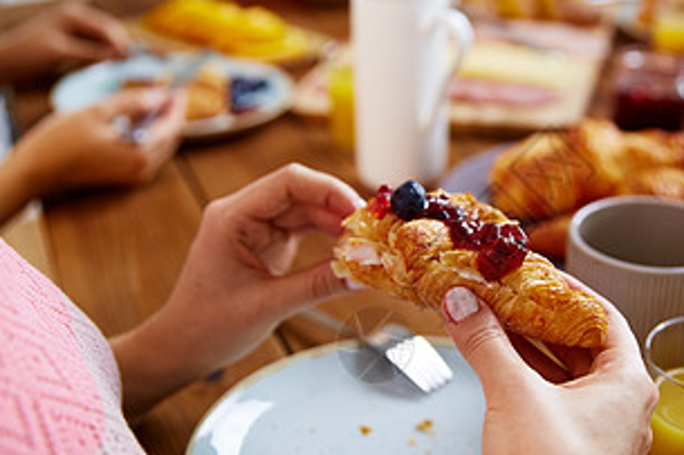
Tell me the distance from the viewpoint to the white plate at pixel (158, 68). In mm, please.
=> about 1089 mm
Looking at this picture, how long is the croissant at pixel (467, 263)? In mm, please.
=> about 137 mm
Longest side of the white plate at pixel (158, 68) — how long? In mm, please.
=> about 195 mm
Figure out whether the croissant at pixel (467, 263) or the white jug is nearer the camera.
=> the croissant
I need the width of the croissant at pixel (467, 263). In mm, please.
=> about 57 mm
